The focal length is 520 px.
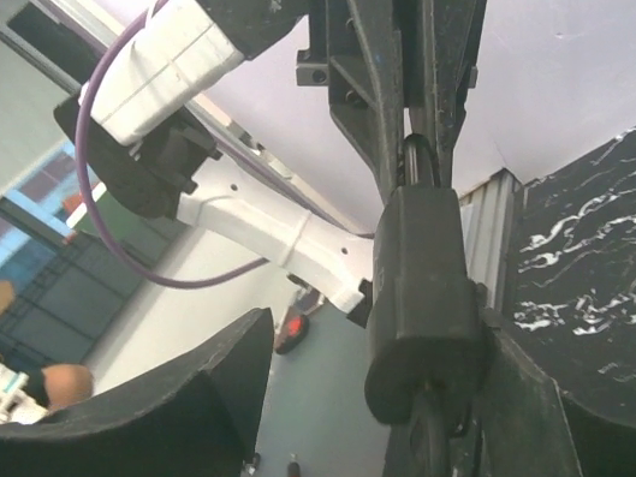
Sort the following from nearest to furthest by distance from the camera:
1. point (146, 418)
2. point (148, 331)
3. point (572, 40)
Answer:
point (146, 418) → point (572, 40) → point (148, 331)

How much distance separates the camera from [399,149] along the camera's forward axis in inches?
6.66

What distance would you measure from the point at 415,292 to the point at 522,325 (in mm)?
441

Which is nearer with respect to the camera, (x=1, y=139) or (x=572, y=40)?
(x=572, y=40)

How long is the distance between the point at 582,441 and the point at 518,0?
639 millimetres

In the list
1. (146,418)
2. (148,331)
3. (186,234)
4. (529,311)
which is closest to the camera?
(146,418)

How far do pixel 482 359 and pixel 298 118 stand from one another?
723 millimetres

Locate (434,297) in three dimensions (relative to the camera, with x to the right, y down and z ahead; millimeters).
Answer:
(27, 14, 120)

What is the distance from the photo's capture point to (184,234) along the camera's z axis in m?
2.638

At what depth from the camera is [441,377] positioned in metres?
0.117

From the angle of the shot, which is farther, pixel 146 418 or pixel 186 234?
pixel 186 234

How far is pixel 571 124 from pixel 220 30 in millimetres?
519

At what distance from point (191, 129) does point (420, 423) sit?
427 mm

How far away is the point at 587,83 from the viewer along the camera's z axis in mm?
624

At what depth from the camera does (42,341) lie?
7.033ft

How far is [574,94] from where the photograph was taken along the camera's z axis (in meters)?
0.640

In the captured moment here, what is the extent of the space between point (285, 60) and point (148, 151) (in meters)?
0.332

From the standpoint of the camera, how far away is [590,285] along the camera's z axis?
1.542 feet

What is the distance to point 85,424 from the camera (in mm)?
68

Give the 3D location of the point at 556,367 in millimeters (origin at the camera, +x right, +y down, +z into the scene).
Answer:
(44, 24, 91)

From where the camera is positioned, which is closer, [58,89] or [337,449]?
[337,449]

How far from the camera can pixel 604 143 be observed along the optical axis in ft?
1.958

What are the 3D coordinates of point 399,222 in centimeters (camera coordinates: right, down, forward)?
(2.2, -0.4, 13.6)
